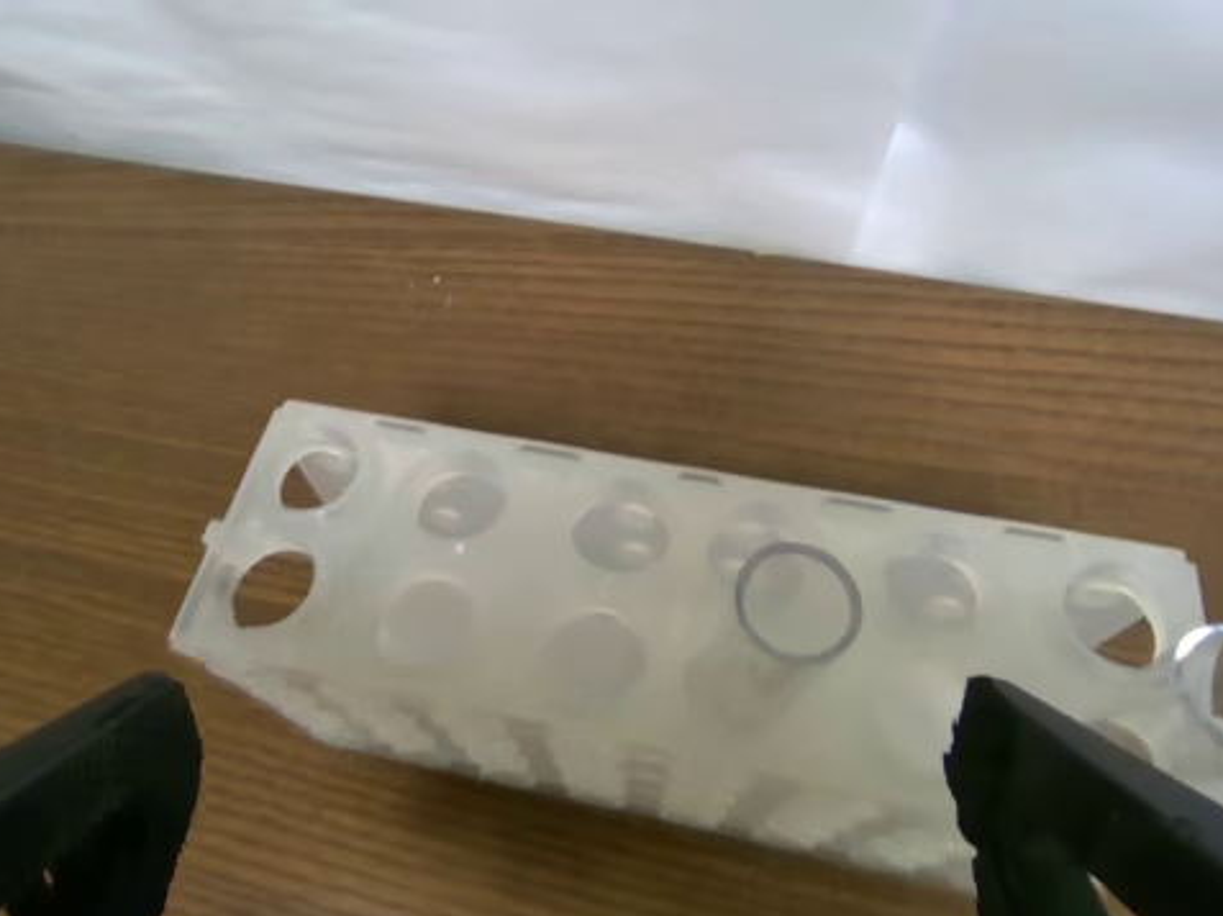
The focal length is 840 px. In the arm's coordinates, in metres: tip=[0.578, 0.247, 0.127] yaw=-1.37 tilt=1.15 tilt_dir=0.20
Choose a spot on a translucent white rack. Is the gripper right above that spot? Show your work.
Translucent white rack: pixel (639, 637)
Where the gripper would land: (608, 860)
Gap right in the picture: about 0.008 m
Gap up in the picture: about 0.027 m
Picture right, in the arm's axes = (cos(yaw), sin(yaw)) = (cos(-1.37), sin(-1.37)) = (0.199, -0.980)
Picture up, in the arm's axes = (-sin(yaw), cos(yaw)) = (0.980, 0.199)
Move = gap right * picture right + gap up * picture up = 0.008 * (0.199, -0.980) + 0.027 * (0.980, 0.199) = (0.028, -0.002) m
Goal = tip + move = (0.578, 0.247) + (0.028, -0.002) = (0.606, 0.245) m
Distance to move = sqrt(0.028^2 + (-0.002)^2) = 0.028 m
Lined up (within 0.02 m)? 0.028 >= 0.02, so no
